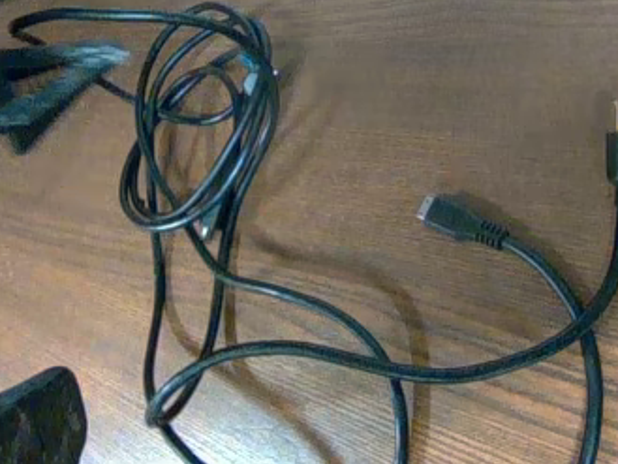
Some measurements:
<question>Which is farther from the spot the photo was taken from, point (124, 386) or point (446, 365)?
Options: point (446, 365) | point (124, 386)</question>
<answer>point (124, 386)</answer>
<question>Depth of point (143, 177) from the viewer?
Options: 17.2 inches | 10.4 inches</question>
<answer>17.2 inches</answer>
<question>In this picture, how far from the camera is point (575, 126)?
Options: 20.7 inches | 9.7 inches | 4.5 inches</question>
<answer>9.7 inches</answer>
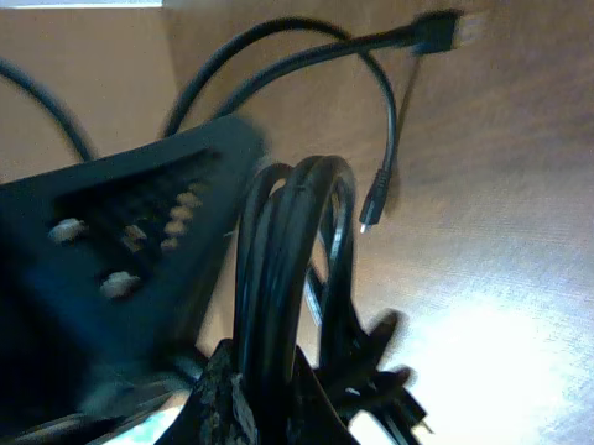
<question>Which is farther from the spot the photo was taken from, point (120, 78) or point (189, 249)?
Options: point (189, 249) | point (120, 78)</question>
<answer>point (120, 78)</answer>
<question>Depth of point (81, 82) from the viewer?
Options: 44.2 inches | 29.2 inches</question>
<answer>29.2 inches</answer>
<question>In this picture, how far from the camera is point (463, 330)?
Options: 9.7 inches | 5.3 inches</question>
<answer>9.7 inches</answer>
